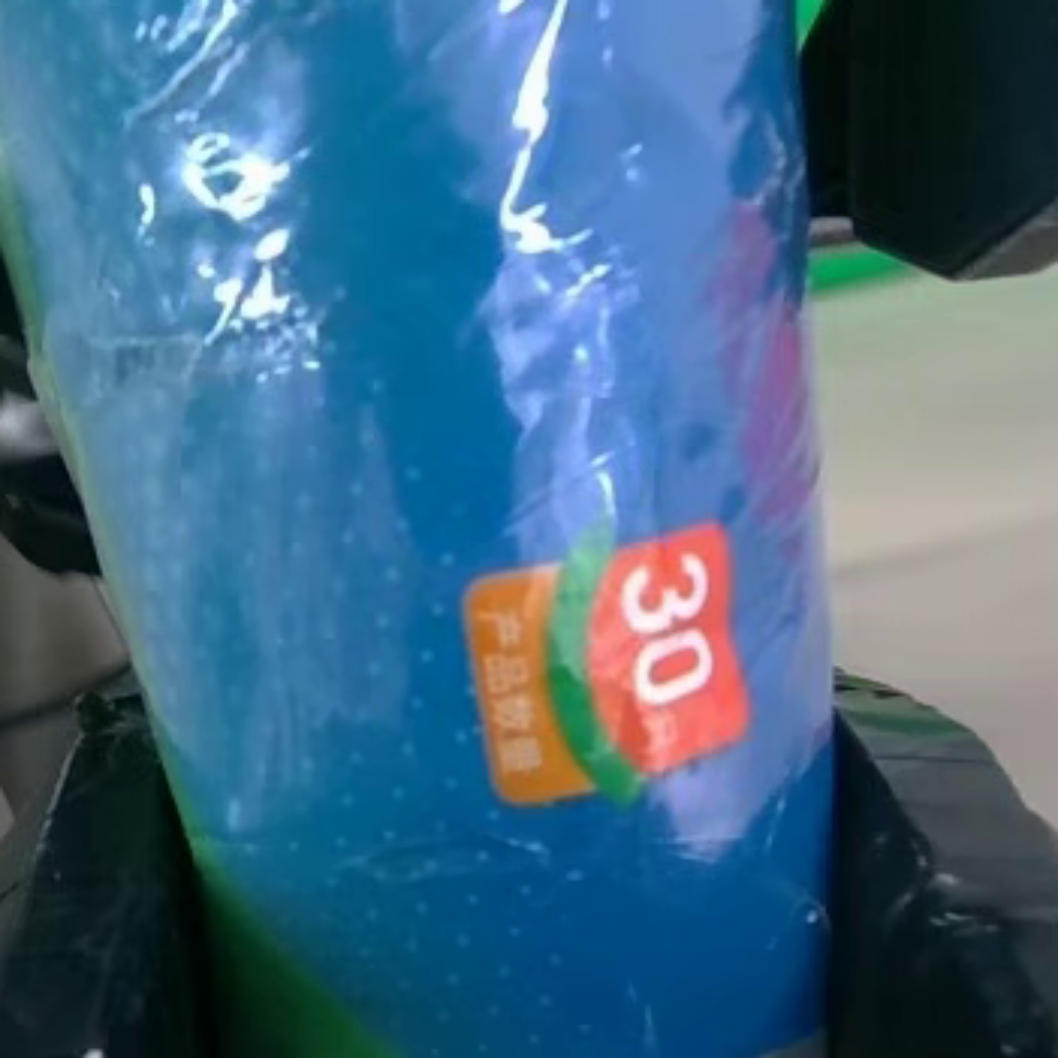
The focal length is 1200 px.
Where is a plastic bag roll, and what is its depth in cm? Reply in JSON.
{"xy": [405, 167], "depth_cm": 5.6}
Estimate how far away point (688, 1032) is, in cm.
6.6
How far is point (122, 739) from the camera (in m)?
0.078
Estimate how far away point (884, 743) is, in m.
0.072
